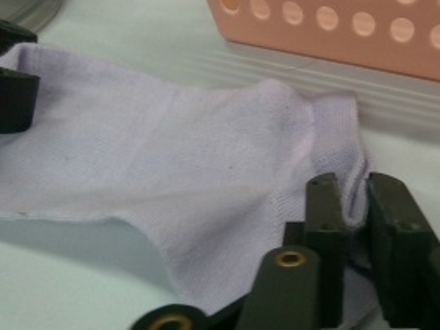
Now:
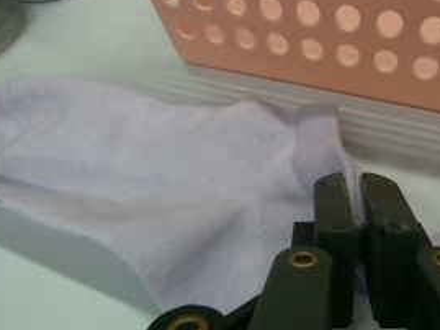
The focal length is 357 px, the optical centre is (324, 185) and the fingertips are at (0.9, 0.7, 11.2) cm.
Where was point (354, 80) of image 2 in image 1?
[387, 55]
